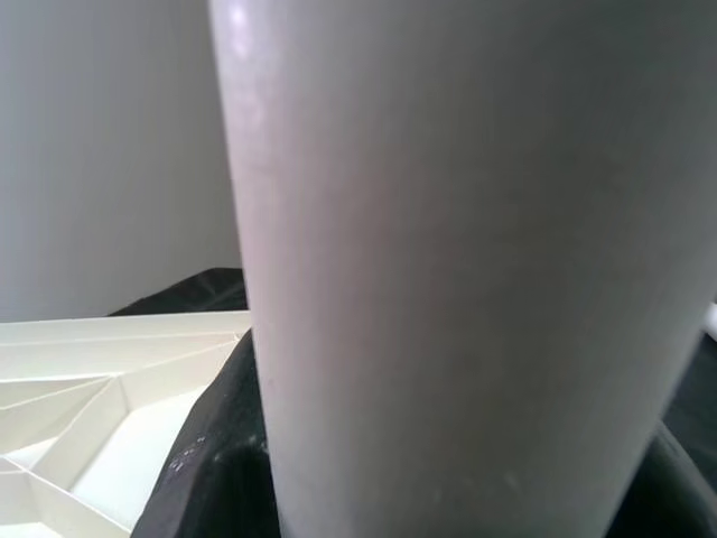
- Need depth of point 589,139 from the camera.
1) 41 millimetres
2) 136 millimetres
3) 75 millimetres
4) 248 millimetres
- 1) 41 millimetres
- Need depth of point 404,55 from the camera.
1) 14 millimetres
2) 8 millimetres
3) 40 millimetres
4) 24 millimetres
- 3) 40 millimetres
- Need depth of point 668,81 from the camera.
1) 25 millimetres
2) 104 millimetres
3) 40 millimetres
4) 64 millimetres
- 3) 40 millimetres
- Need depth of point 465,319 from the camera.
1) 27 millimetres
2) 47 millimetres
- 2) 47 millimetres
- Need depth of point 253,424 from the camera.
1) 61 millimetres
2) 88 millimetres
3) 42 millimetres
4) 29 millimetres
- 1) 61 millimetres
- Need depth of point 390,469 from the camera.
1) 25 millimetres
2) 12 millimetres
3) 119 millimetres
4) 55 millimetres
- 4) 55 millimetres
